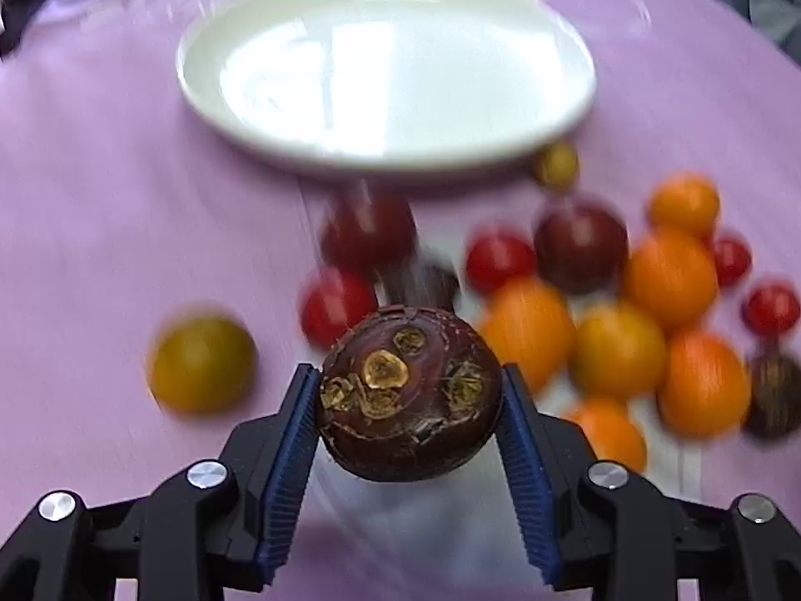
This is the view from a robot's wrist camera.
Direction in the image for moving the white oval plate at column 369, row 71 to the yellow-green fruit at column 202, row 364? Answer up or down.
down
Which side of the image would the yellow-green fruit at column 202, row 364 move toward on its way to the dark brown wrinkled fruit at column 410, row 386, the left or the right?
right
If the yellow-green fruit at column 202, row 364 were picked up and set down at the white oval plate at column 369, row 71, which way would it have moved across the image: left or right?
right
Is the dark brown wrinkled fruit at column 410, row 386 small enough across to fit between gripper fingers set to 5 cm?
Yep
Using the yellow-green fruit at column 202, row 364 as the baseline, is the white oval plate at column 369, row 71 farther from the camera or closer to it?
farther
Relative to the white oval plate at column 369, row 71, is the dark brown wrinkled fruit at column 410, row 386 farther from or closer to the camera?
closer
